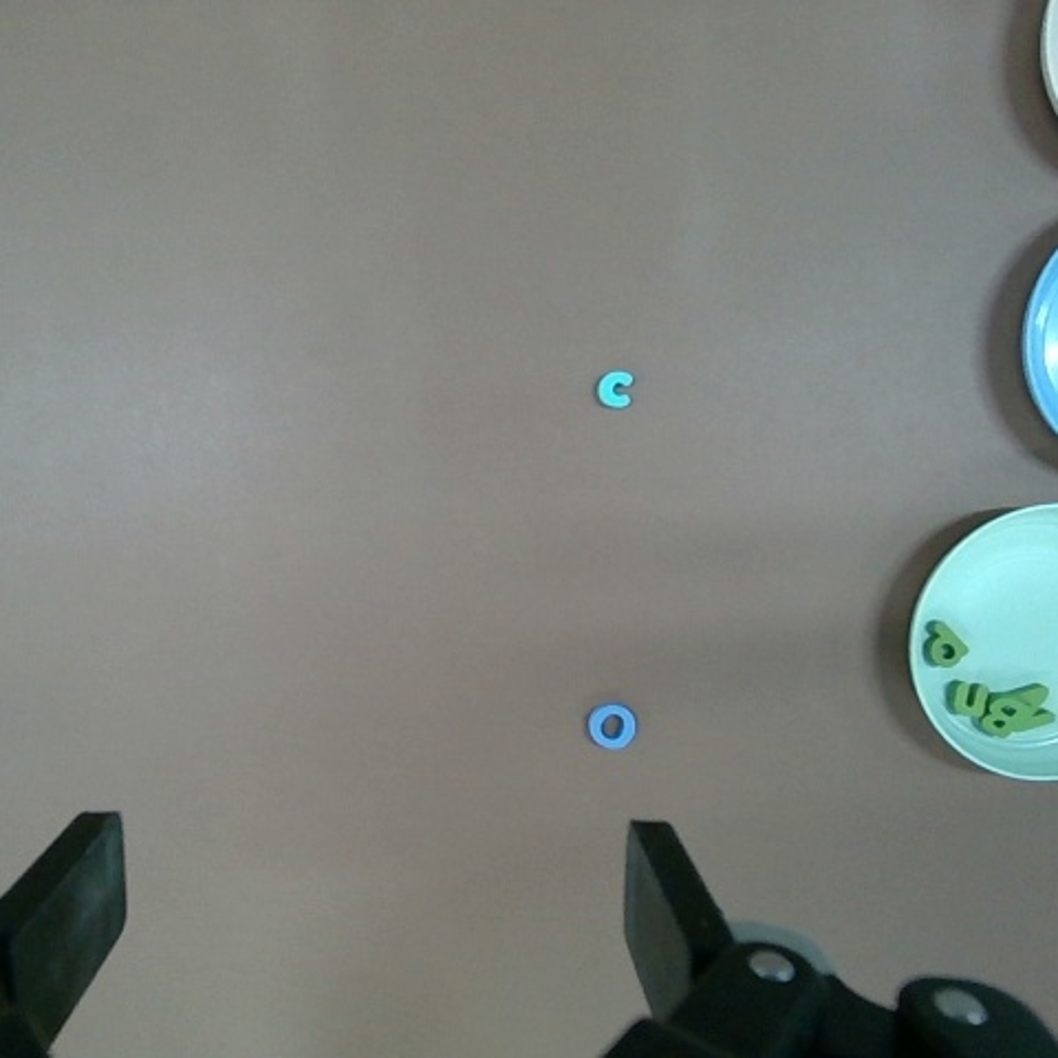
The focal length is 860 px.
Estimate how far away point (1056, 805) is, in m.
0.635
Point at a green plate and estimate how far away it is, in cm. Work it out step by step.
Location: (1032, 589)
Edge pixels: (1019, 510), (1019, 776)
Size in pixels = 776 - 510 = 266 px
Physical size ≈ 19.3 cm
Depth = focal length · physical size / size in pixels = 860 · 19.3 / 266 = 62.4 cm
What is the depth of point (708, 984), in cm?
10.3
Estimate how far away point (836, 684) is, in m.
0.627
